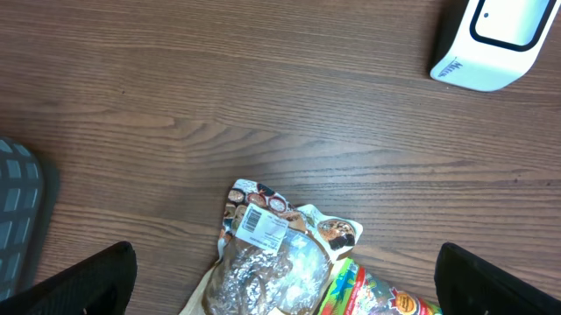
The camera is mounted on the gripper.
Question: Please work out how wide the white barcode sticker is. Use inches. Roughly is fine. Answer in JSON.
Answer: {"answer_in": 2}

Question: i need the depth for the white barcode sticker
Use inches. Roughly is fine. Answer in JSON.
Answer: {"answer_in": 12}

